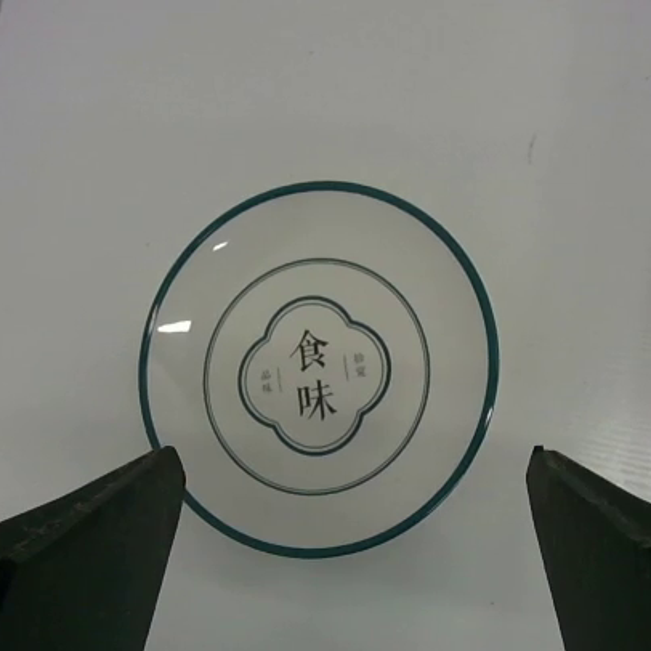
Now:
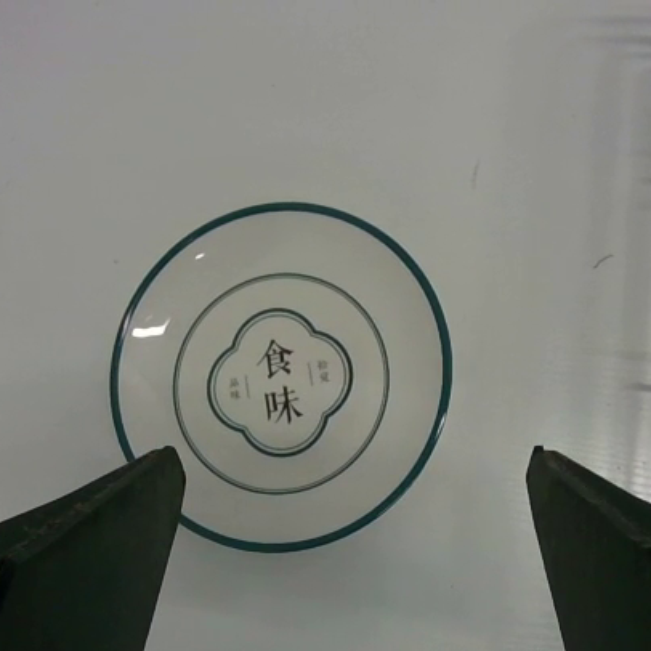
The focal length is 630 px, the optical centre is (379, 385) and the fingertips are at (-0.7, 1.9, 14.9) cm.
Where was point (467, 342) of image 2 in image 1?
[517, 335]
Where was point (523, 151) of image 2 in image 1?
[587, 121]
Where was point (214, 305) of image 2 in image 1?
[245, 292]
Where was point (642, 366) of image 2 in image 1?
out of view
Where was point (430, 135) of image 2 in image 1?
[481, 104]
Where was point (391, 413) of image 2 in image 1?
[431, 411]
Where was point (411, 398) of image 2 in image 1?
[454, 395]
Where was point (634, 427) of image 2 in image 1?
out of view
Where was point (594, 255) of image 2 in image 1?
out of view
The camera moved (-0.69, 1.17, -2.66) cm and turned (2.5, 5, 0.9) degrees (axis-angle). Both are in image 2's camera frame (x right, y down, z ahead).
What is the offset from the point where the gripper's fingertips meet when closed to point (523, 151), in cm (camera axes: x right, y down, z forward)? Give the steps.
Match in image 1: (587, 121)
Lens distortion: small
Without the rotation = (587, 121) rotated by (-2.5, -5, -0.9) degrees = (521, 156)
Disparity in y = 156 − 151 = 5 px, too small to triangulate
Depth ≈ 33.9 cm
Right of the camera = (x − centre x) × depth / focal length = (523 − 379) × 33.9 / 630 = 7.7 cm
Down from the camera = (y − centre y) × depth / focal length = (151 − 385) × 33.9 / 630 = -12.6 cm
Offset = (right, down, depth) − fingertips = (7.7, -12.6, 33.9) − (-0.7, 1.9, 14.9) = (8.4, -14.5, 19.0) cm
Would closing now pinch that exact spot? no
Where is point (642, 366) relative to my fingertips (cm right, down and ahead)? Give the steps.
Match in image 1: out of view, so can't triangulate
Depth ≈ 31.4 cm
Right of the camera = (x − centre x) × depth / focal length = (642 − 379) × 31.4 / 630 = 13.1 cm
Down from the camera = (y − centre y) × depth / focal length = (366 − 385) × 31.4 / 630 = -0.9 cm
Offset = (right, down, depth) − fingertips = (13.1, -0.9, 31.4) − (-0.7, 1.9, 14.9) = (13.8, -2.8, 16.5) cm
Would closing now pinch that exact spot? no
